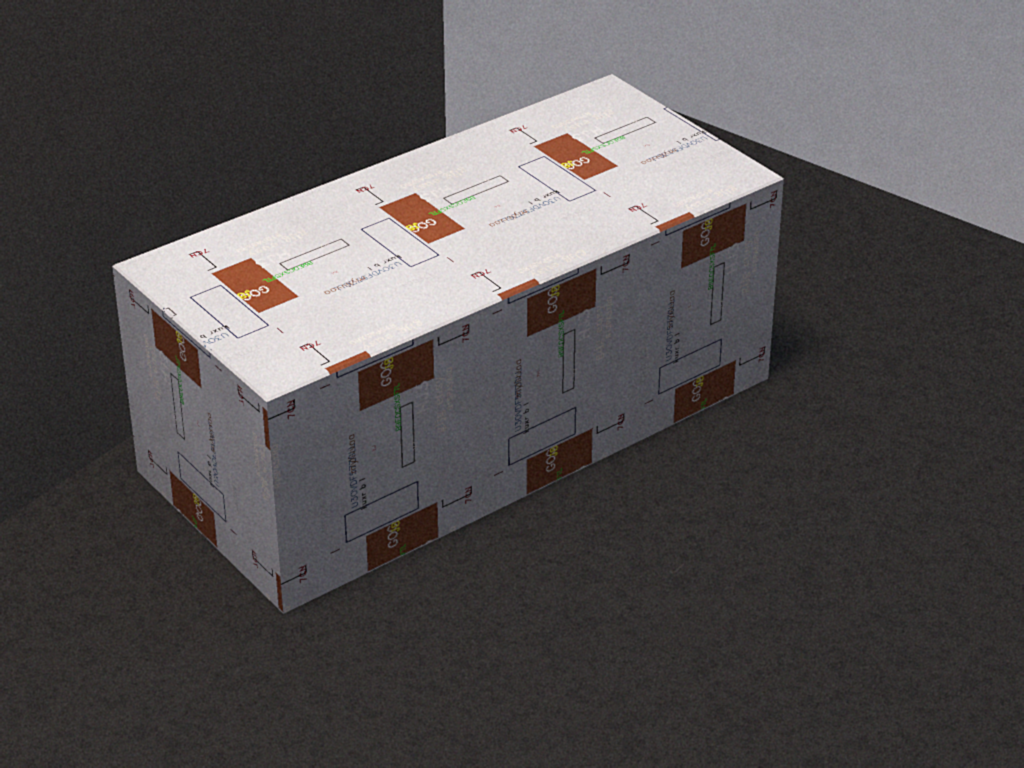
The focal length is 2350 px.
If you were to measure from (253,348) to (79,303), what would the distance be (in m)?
0.290

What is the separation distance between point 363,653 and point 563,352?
133mm

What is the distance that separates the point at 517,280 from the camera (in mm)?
830

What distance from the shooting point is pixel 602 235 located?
85.3 cm

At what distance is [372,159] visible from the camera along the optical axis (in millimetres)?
1201

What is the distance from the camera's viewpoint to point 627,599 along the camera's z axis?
83.6 centimetres

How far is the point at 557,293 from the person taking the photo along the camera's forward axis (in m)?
0.837

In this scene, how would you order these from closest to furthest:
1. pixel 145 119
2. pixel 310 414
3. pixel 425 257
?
pixel 310 414, pixel 425 257, pixel 145 119

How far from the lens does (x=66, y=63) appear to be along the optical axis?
100.0cm

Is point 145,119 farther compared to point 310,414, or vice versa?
point 145,119

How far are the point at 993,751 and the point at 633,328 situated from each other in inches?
8.14

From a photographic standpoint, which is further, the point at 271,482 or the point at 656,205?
the point at 656,205

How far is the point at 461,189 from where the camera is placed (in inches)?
34.60

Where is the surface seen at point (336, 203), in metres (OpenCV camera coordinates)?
(-0.065, -0.067, 0.871)

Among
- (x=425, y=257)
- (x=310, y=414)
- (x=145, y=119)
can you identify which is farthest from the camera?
(x=145, y=119)

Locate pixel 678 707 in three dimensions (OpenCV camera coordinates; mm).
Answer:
(56, 109, 792)

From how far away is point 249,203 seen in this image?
3.722ft

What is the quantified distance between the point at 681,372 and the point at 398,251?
12.9 centimetres

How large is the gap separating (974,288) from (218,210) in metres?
0.360

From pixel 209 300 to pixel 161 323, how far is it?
1.9 cm

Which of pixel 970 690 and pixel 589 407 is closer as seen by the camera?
pixel 970 690

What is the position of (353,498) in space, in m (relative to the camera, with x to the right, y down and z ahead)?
(-0.055, 0.040, 0.823)

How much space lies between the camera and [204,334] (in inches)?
31.62
